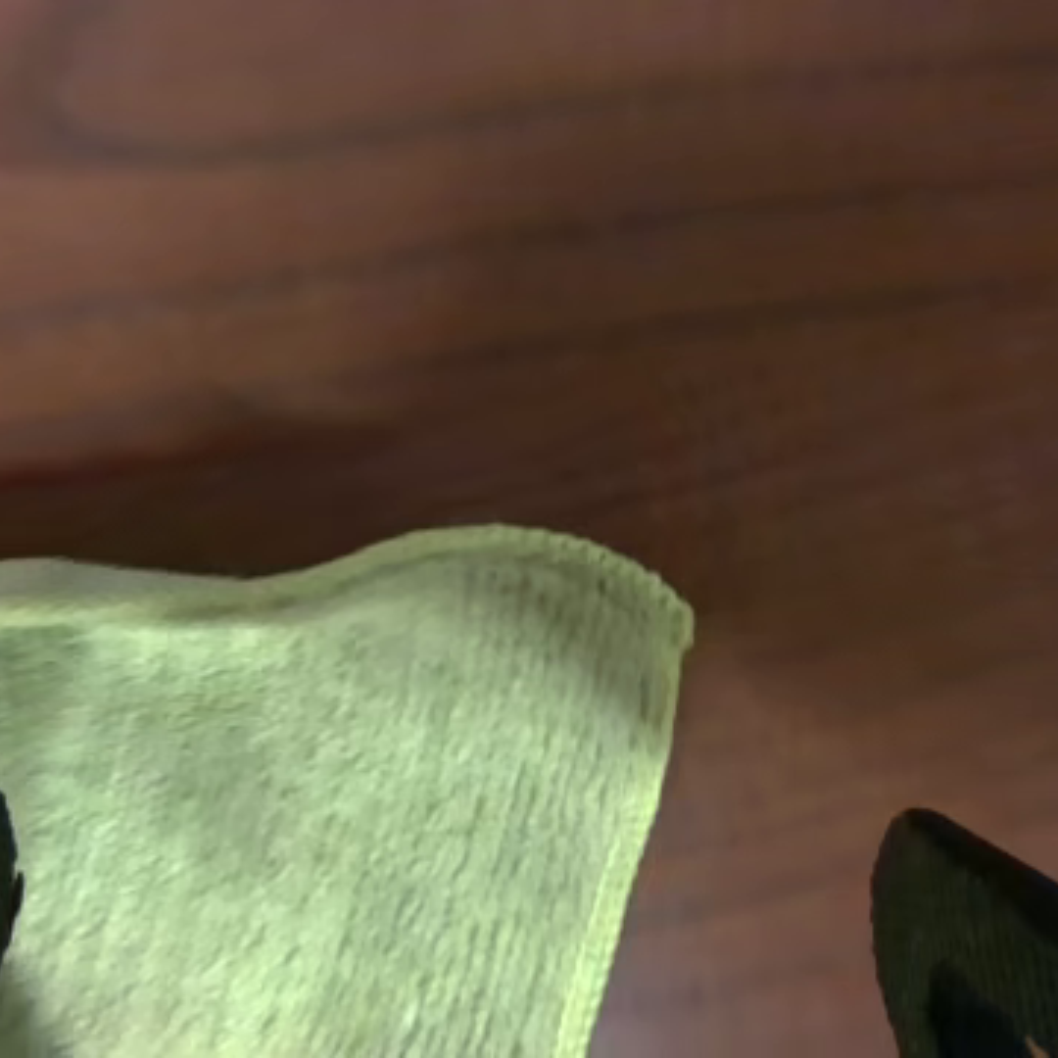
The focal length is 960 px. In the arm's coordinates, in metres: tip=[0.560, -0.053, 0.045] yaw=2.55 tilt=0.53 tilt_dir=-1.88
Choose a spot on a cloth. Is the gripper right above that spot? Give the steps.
Cloth: at (321, 762)
Where the gripper would land: (492, 785)
Error right in the picture ≈ -0.026 m
Error up in the picture ≈ 0.003 m
Picture right, in the arm's axes = (cos(yaw), sin(yaw)) = (cos(2.55), sin(2.55)) = (-0.830, 0.558)
Picture up, in the arm's axes = (-sin(yaw), cos(yaw)) = (-0.558, -0.830)
Move = error right × picture right + error up × picture up = -0.026 × (-0.830, 0.558) + 0.003 × (-0.558, -0.830) = (0.020, -0.017) m
Target = tip + move = (0.560, -0.053) + (0.020, -0.017) = (0.580, -0.070) m
Length of the move = √(0.020² + (-0.017)²) = 0.026 m
Lined up (within 0.02 m)? 0.026 ≥ 0.02, so no
